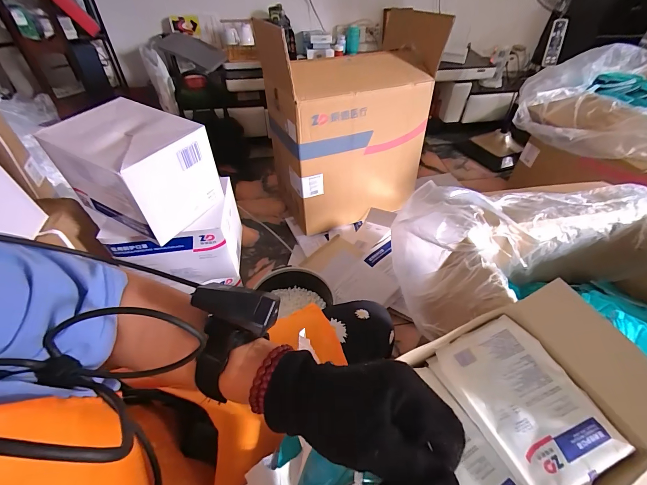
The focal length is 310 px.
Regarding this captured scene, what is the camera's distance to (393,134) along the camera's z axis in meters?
1.171

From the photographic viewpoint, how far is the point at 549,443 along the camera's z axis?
338mm

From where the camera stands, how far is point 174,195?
62.0 centimetres

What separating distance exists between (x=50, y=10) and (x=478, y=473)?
1839 mm

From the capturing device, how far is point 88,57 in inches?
53.70

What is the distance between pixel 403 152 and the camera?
4.102 feet

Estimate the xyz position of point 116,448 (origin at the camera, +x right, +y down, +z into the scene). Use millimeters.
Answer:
(-143, 142, 217)

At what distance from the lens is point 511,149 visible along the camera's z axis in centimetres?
174.6

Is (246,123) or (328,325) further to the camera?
(246,123)

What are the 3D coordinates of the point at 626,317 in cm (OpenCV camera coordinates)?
(58.3, 14.4, 60.6)

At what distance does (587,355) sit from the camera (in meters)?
0.370

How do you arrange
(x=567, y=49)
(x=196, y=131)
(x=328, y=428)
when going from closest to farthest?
1. (x=328, y=428)
2. (x=196, y=131)
3. (x=567, y=49)

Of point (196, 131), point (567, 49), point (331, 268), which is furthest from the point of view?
point (567, 49)

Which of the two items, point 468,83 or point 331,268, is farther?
point 468,83

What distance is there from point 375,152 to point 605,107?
797mm

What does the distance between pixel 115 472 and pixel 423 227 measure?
2.079ft

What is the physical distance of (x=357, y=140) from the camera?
44.94 inches

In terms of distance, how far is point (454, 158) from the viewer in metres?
1.780

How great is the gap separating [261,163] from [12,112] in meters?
1.023

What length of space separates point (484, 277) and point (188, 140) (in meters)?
0.600

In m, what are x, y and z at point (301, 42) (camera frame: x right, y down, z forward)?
(-0.113, -1.019, 1.602)

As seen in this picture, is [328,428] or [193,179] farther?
[193,179]

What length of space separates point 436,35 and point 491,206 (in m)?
0.780
